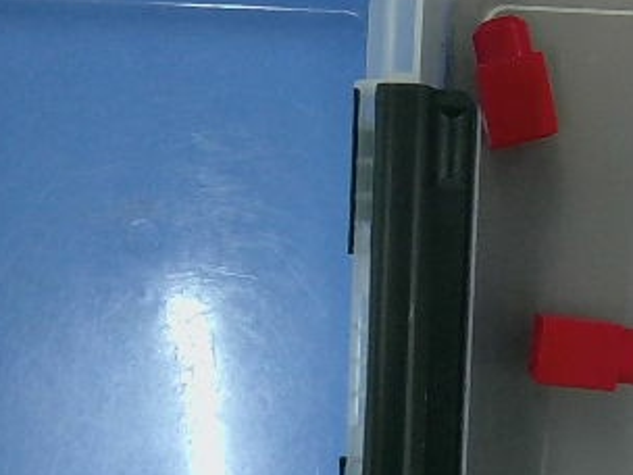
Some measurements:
Find out if the spot at (434, 359) is farther than 5 inches from the camera yes
What's the range from the camera to the spot at (282, 361)? Roughly is fine. Use a full sentence. From the viewpoint of this photo, the spot at (282, 361) is 19 inches away.
Between the spot at (369, 65) and the spot at (554, 326), what's closest to the camera? Use a full sentence. The nearer to the camera, of the spot at (369, 65) and the spot at (554, 326), is the spot at (369, 65).
Say which is nearer to the lens: the spot at (469, 161) or the spot at (479, 217). Use a full sentence. Between the spot at (469, 161) and the spot at (479, 217), the lens is nearest to the spot at (469, 161).
Compute the depth of the spot at (477, 38) in camera coordinates. Roughly is fine. Use a full sentence. The scene depth at the spot at (477, 38) is 18 inches.
How much distance lies between the spot at (554, 326) and the spot at (477, 38), point to point? Roughly is fine. Use a full sentence. The actual distance between the spot at (554, 326) and the spot at (477, 38) is close to 5 inches.
